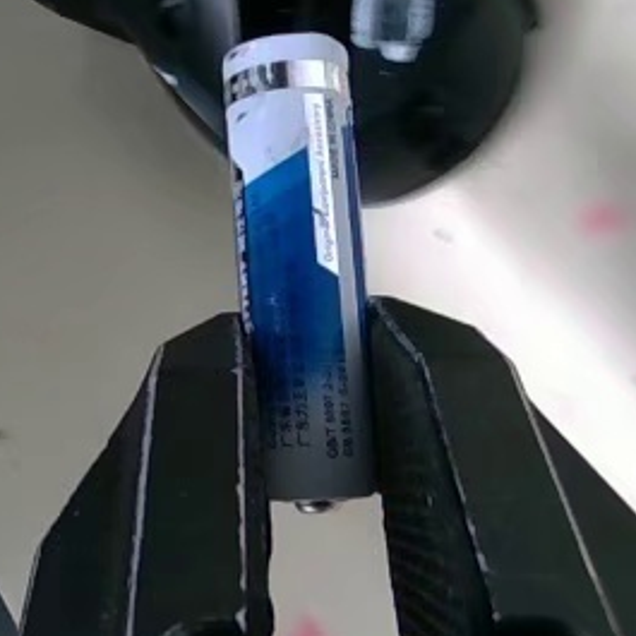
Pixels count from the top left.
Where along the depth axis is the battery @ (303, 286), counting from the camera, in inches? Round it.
4 in.
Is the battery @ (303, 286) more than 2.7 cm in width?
No.
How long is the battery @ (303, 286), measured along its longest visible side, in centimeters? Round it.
5 cm.
